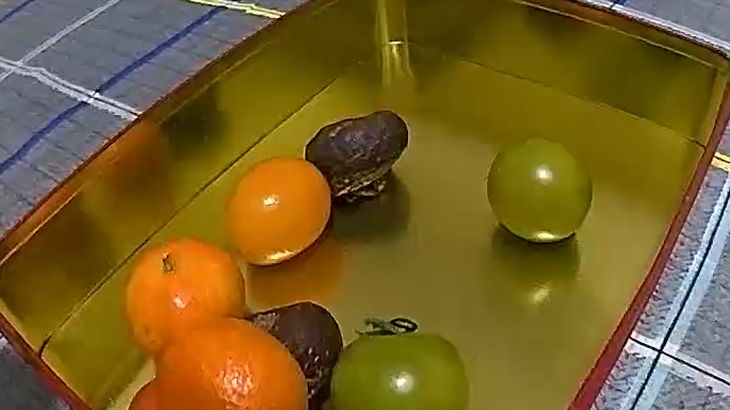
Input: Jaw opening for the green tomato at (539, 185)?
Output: 0.035 m
